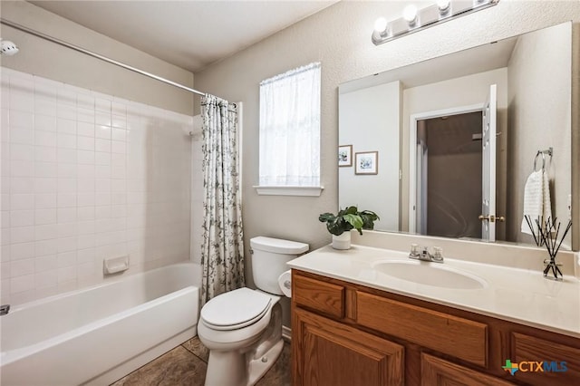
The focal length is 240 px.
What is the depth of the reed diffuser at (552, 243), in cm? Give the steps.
Opposite edges: (555, 217), (555, 279)
Actual span ≈ 27.6 cm
Span in pixels = 279 - 217 = 62 px
Distance = focal length * actual span / span in pixels = 240 * 27.6 / 62 = 106.8 cm
